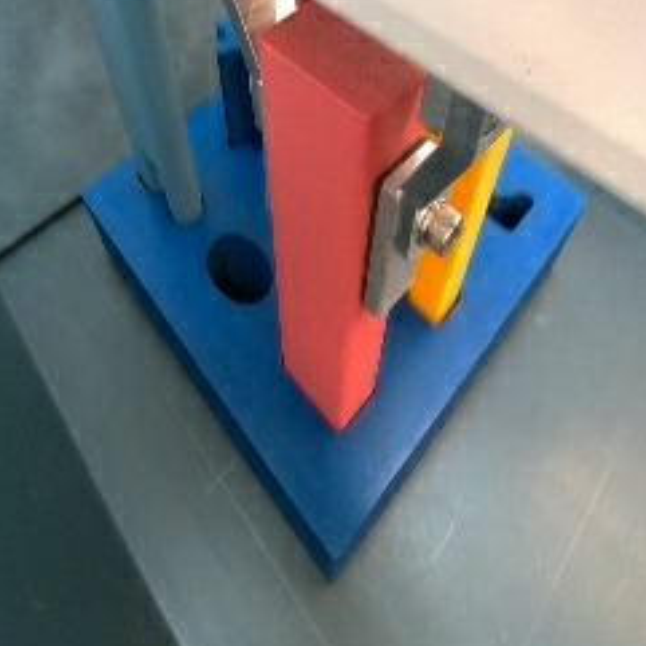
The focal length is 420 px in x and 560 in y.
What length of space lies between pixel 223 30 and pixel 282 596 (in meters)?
0.244

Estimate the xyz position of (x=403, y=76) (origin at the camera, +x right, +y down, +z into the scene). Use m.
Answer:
(0.020, -0.047, 0.107)

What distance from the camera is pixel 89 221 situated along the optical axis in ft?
1.047

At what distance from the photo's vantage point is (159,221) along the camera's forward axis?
0.824ft

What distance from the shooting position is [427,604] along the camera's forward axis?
21.0 cm

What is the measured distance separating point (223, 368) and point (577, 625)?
19.8cm

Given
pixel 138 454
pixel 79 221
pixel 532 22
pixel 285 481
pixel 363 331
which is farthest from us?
pixel 79 221

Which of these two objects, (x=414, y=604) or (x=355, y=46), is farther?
(x=414, y=604)

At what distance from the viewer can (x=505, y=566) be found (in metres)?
0.219

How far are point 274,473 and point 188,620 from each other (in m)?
0.077

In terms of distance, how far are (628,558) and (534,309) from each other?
121mm

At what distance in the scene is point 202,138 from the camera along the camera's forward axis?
286mm

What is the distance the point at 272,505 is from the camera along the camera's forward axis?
229mm

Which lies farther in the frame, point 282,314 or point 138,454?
point 138,454

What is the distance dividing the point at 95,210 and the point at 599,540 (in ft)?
1.054

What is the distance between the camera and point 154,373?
0.861ft

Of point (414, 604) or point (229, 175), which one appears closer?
point (414, 604)

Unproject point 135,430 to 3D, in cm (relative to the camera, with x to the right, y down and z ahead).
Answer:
(-11.2, 4.8, 24.6)

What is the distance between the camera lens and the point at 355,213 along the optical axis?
11.9 cm

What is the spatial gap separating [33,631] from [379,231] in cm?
15.3

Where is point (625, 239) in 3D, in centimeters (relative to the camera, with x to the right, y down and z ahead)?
(22.7, -4.7, 32.0)

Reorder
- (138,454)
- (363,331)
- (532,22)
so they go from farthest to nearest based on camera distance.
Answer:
(138,454) → (363,331) → (532,22)

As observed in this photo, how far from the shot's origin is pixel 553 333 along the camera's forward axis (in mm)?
282
